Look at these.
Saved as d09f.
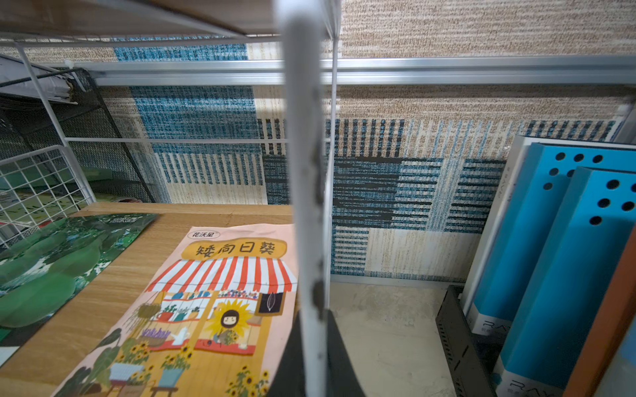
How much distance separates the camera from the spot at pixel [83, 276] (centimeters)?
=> 17.6 centimeters
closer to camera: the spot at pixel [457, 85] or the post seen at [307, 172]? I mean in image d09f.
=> The post seen at [307, 172]
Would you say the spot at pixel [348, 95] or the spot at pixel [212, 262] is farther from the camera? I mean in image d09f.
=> The spot at pixel [348, 95]
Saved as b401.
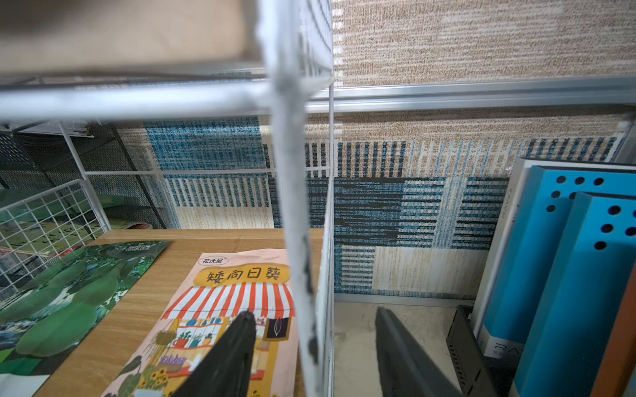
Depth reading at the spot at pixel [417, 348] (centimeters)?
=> 7.1 centimeters
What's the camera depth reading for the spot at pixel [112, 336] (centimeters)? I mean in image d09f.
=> 13.6 centimeters
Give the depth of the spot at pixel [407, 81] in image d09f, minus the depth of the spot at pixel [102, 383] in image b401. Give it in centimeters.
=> 16.4 centimeters
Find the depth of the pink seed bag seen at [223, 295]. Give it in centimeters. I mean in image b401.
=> 18.8 centimeters
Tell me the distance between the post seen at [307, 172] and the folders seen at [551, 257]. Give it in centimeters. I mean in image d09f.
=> 28.7 centimeters
